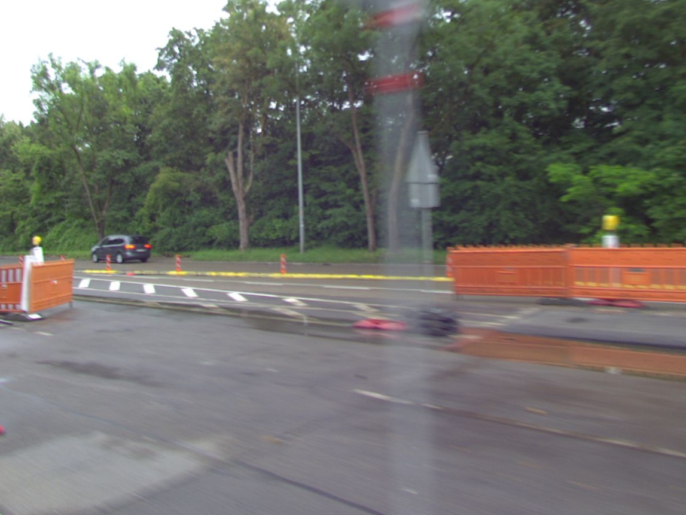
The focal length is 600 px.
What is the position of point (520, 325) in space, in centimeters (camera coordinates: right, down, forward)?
(276, 104, 983)

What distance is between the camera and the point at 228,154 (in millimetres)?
36346

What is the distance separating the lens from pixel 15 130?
5863 cm

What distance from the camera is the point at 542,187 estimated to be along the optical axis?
83.4ft

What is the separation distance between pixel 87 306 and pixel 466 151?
1722 cm

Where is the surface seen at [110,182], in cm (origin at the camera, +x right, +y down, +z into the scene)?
(-1895, -587, 4673)

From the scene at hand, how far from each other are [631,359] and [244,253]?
949 inches

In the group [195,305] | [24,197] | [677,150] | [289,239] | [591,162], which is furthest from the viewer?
[24,197]

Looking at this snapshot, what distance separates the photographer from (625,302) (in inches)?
443

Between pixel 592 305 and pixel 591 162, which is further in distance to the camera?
pixel 591 162

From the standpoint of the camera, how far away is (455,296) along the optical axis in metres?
13.8

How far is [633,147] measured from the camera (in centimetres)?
2279

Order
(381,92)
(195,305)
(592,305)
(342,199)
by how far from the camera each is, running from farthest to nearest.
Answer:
(342,199)
(195,305)
(592,305)
(381,92)

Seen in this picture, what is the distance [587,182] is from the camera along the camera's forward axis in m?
22.0

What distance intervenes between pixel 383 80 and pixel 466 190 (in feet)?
78.3

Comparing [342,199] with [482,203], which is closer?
[482,203]

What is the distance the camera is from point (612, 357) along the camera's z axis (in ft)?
37.6

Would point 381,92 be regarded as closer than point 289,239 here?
Yes

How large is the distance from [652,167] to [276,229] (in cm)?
1816

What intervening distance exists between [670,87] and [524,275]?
1986 centimetres

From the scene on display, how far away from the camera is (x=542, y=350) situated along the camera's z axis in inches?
465

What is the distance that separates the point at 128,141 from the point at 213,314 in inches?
1292

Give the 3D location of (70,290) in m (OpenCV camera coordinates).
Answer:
(-6.29, 0.75, 13.24)
